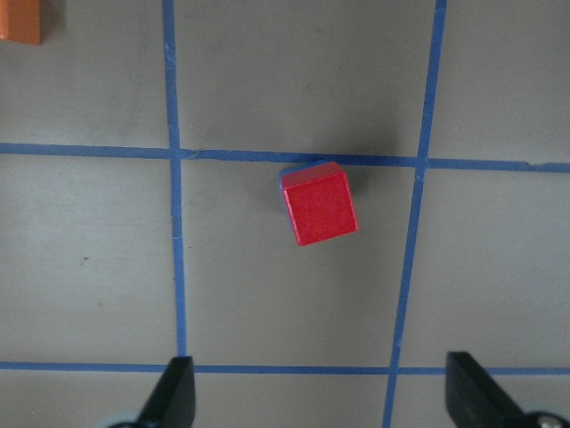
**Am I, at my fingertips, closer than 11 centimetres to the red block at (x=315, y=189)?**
No

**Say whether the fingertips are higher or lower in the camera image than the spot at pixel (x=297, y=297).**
Lower

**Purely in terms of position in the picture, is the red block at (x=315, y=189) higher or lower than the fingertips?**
Higher

